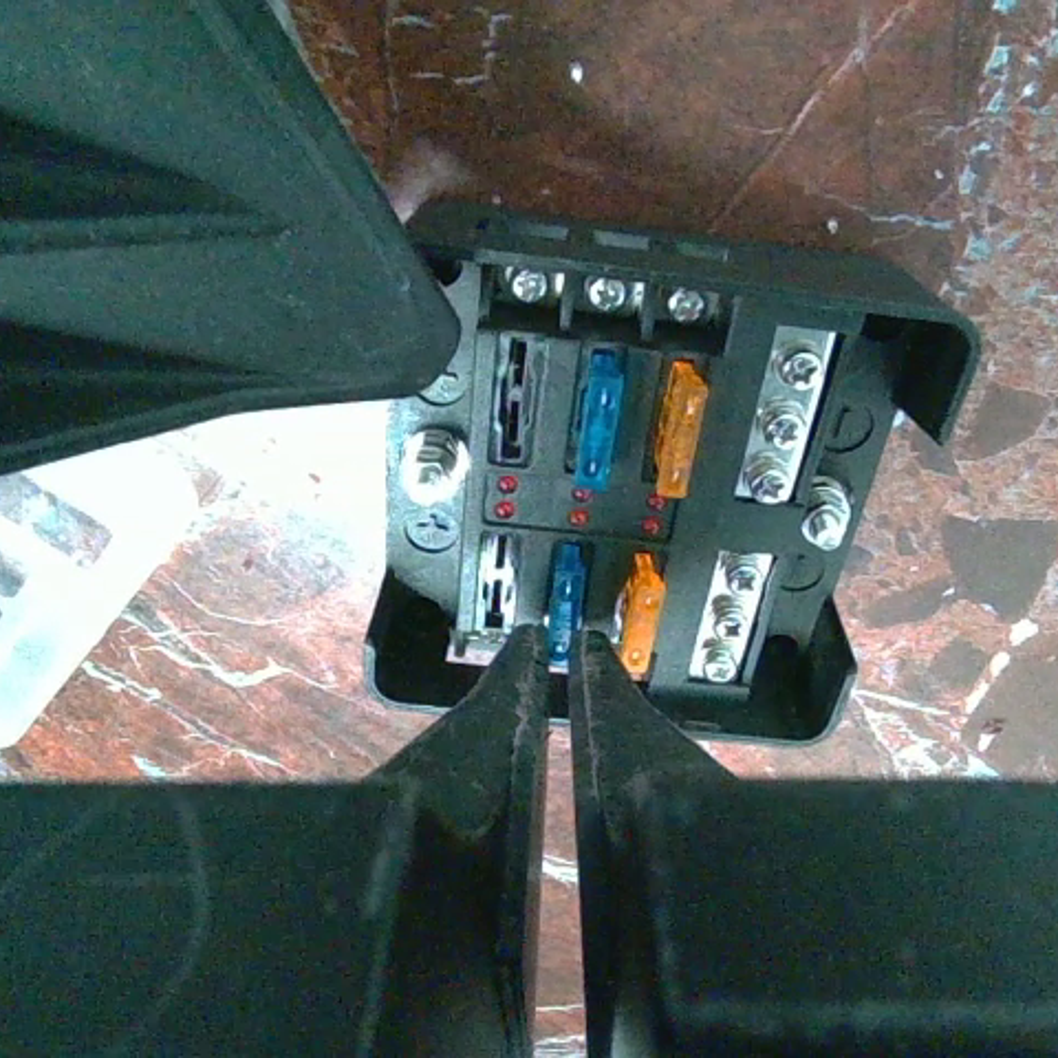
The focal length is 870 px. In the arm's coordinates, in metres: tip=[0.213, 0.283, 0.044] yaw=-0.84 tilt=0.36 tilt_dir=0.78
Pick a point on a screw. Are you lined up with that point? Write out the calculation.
Screw: at (686, 307)
Going straight down, the gripper lands at: (537, 615)
Gap right in the image ≈ 0.023 m
Gap up in the image ≈ 0.056 m
Image right, in the arm's axes = (cos(yaw), sin(yaw)) = (cos(-0.84), sin(-0.84)) = (0.667, -0.745)
Image up, in the arm's axes = (-sin(yaw), cos(yaw)) = (0.745, 0.667)
Move = gap right · image right + gap up · image up = 0.023 · (0.667, -0.745) + 0.056 · (0.745, 0.667) = (0.057, 0.020) m
New position = tip + move = (0.213, 0.283) + (0.057, 0.020) = (0.270, 0.303) m
Distance to move = √(0.057² + 0.020²) = 0.060 m
Lined up (within 0.02 m)? 0.060 ≥ 0.02, so no
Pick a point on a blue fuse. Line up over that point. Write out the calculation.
Blue fuse: at (602, 373)
Going straight down, the gripper lands at: (537, 615)
Gap right in the image ≈ 0.011 m
Gap up in the image ≈ 0.048 m
Image right, in the arm's axes = (cos(yaw), sin(yaw)) = (cos(-0.84), sin(-0.84)) = (0.667, -0.745)
Image up, in the arm's axes = (-sin(yaw), cos(yaw)) = (0.745, 0.667)
Move = gap right · image right + gap up · image up = 0.011 · (0.667, -0.745) + 0.048 · (0.745, 0.667) = (0.043, 0.024) m
New position = tip + move = (0.213, 0.283) + (0.043, 0.024) = (0.256, 0.307) m
Distance to move = √(0.043² + 0.024²) = 0.049 m
Lined up to begin with (within 0.02 m)? 0.049 ≥ 0.02, so no
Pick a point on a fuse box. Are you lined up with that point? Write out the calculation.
Fuse box: at (638, 457)
Going straight down, the gripper lands at: (537, 615)
Gap right in the image ≈ 0.017 m
Gap up in the image ≈ 0.032 m
Image right, in the arm's axes = (cos(yaw), sin(yaw)) = (cos(-0.84), sin(-0.84)) = (0.667, -0.745)
Image up, in the arm's axes = (-sin(yaw), cos(yaw)) = (0.745, 0.667)
Move = gap right · image right + gap up · image up = 0.017 · (0.667, -0.745) + 0.032 · (0.745, 0.667) = (0.035, 0.009) m
New position = tip + move = (0.213, 0.283) + (0.035, 0.009) = (0.248, 0.292) m
Distance to move = √(0.035² + 0.009²) = 0.036 m
Lined up (within 0.02 m)? 0.036 ≥ 0.02, so no
